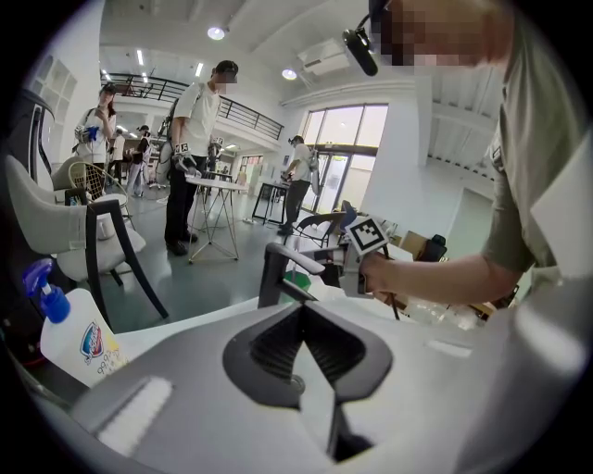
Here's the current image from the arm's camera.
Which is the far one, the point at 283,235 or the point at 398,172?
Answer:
Probably the point at 398,172.
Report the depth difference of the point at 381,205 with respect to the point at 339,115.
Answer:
Close to -0.74 meters.
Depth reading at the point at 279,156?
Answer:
5.82 meters.
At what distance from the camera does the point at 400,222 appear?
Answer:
Maybe 3.16 meters.
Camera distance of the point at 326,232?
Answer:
Close to 1.33 meters.
